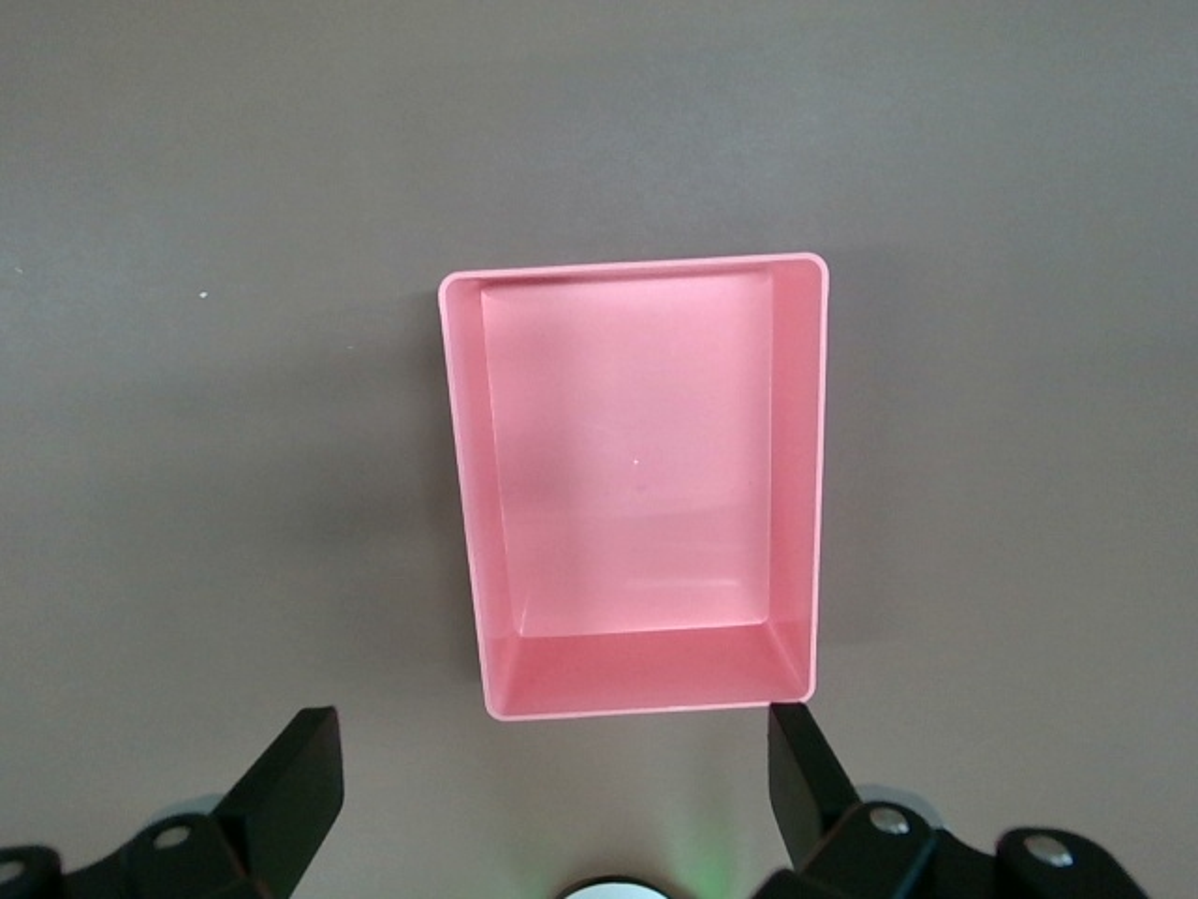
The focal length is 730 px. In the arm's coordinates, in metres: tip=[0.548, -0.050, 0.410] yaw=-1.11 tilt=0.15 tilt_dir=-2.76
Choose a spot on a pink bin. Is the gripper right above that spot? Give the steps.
Pink bin: pixel (639, 401)
Going straight down, the gripper lands at: (589, 388)
Gap right in the picture ≈ 0.038 m
Gap up in the picture ≈ -0.011 m
Picture right, in the arm's axes = (cos(yaw), sin(yaw)) = (cos(-1.11), sin(-1.11)) = (0.445, -0.896)
Picture up, in the arm's axes = (-sin(yaw), cos(yaw)) = (0.896, 0.445)
Move = gap right * picture right + gap up * picture up = 0.038 * (0.445, -0.896) + (-0.011) * (0.896, 0.445) = (0.007, -0.039) m
New position = tip + move = (0.548, -0.050) + (0.007, -0.039) = (0.555, -0.089) m
Distance to move = sqrt(0.007^2 + (-0.039)^2) = 0.040 m
Lined up (within 0.02 m)? 0.040 >= 0.02, so no
